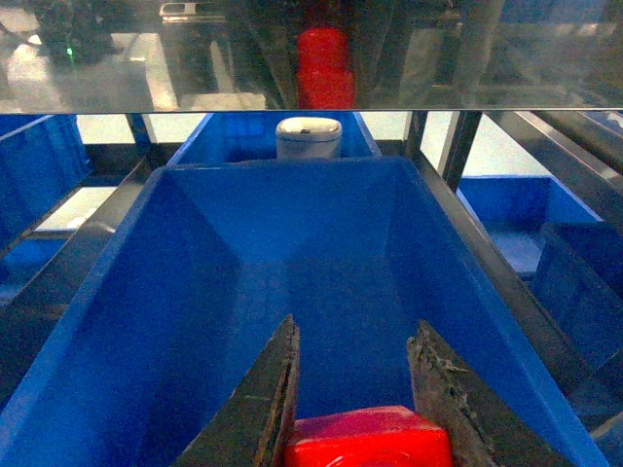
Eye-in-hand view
Q: In this picture, how far from the camera is the grey-white cylinder at pixel 308,136? Answer in a sentence.
A: The camera is 0.778 m from the grey-white cylinder at pixel 308,136.
Q: How far does the camera sit from the red block at pixel 367,440? Tell me briefly.
A: 0.072 m, roughly.
Q: Check which of the spot at pixel 575,124 and the spot at pixel 328,424 is farther from the camera. Answer in a sentence.
A: It's the spot at pixel 575,124.
Q: Between the spot at pixel 328,424 and the red block at pixel 367,440, what's the distance? Answer in a sentence.
A: I'd say 0.012 m.
Q: Which is closer to the camera if you compare the spot at pixel 139,183 and the spot at pixel 510,364? Answer in a sentence.
A: The closer one is the spot at pixel 510,364.
Q: Where along the depth axis is the spot at pixel 342,324, counting from the camera? Answer in a sentence.
A: I'd say 0.529 m.
